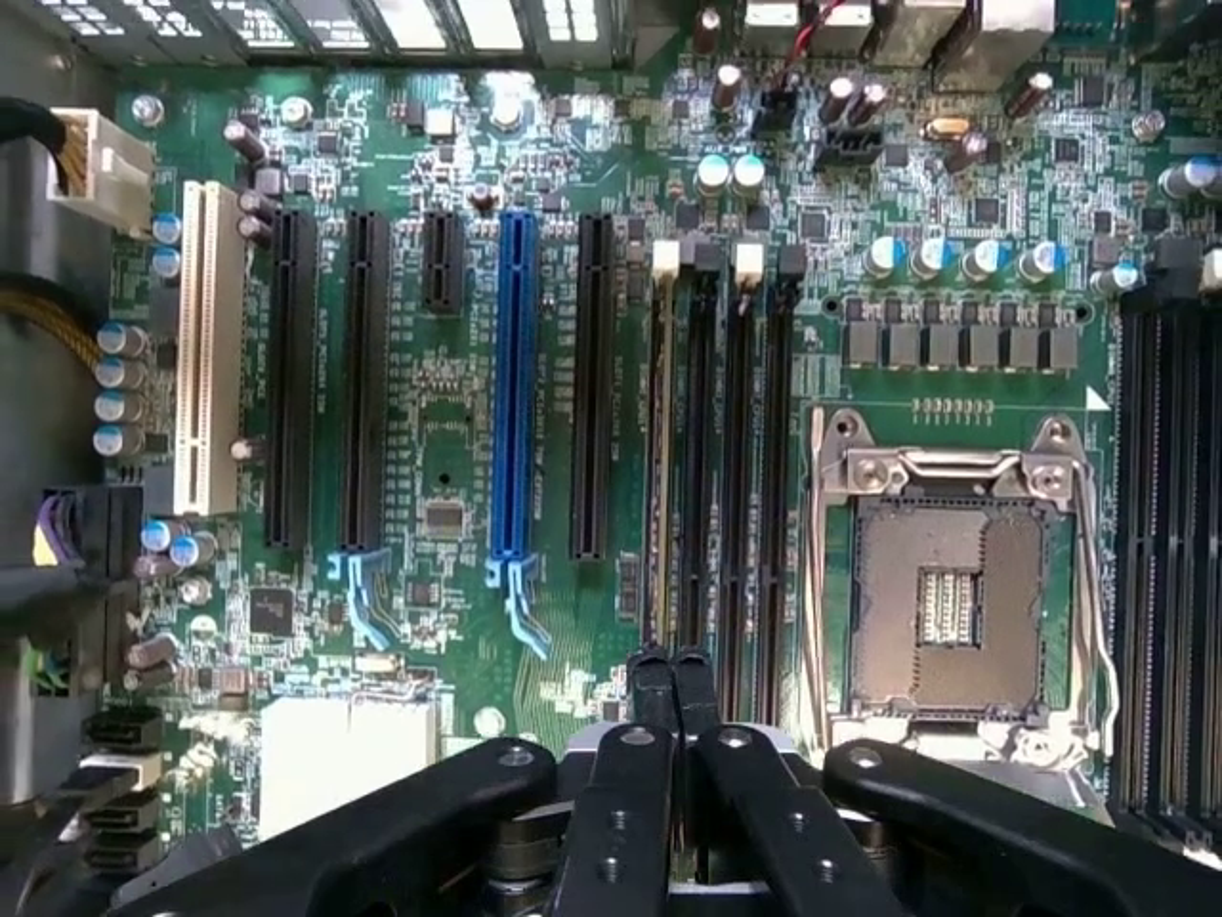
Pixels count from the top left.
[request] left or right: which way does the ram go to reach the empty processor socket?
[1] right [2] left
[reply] [1] right
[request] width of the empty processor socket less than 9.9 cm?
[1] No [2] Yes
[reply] [2] Yes
